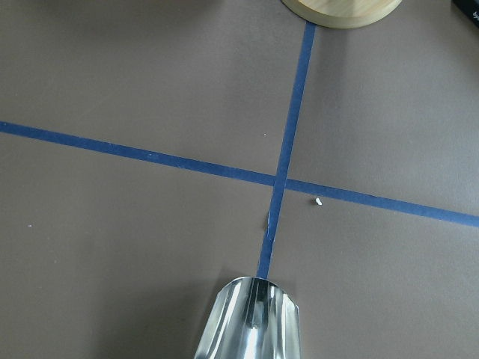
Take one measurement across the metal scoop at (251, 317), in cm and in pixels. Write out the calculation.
Actual size ≈ 7.7 cm
Endpoints: (209, 317), (298, 317)
Size in the image = 298 − 209 = 89 px
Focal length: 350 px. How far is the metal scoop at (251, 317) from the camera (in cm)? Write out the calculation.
Distance = focal length × actual size / size in the image = 350 × 7.7 / 89 = 30.3 cm
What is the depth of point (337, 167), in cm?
32.3
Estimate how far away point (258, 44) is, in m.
0.330
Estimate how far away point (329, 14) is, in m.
0.323
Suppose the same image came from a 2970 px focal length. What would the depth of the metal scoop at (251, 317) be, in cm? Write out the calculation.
Distance = focal length × actual size / size in the image = 2970 × 7.7 / 89 = 257.0 cm
